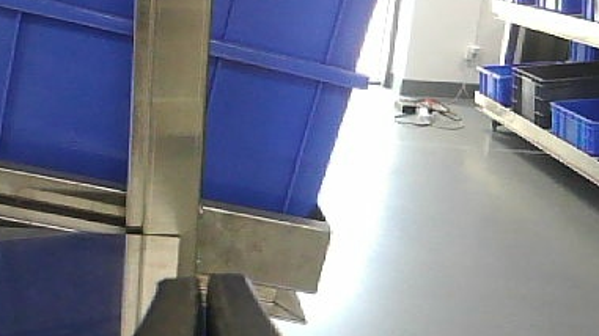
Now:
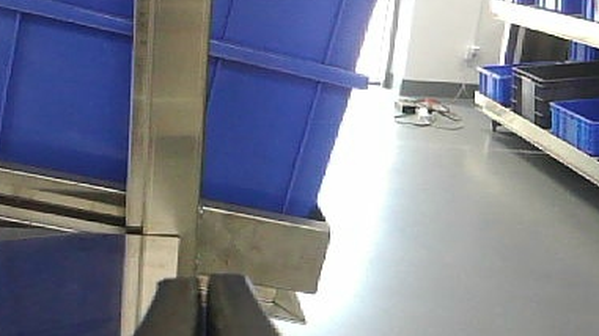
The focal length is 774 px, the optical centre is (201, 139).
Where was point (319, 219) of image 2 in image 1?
[320, 218]
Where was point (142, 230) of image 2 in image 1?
[142, 229]
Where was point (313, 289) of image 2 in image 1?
[314, 289]
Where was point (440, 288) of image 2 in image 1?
[441, 288]
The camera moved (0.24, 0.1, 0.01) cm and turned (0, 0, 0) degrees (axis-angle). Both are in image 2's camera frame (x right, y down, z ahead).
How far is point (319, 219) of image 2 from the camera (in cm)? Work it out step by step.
Match in image 1: (320, 218)
Lens distortion: small
Without the rotation = (320, 218) rotated by (0, 0, 0) degrees = (320, 218)
Parallax in x = 320 - 319 = 1 px, too small to triangulate
Estimated depth ≈ 80.7 cm
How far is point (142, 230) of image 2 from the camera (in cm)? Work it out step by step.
Match in image 1: (142, 229)
Lens distortion: small
Without the rotation = (142, 229) rotated by (0, 0, 0) degrees = (142, 229)
Parallax in y = 229 - 230 = -1 px, too small to triangulate
Estimated depth ≈ 71.1 cm
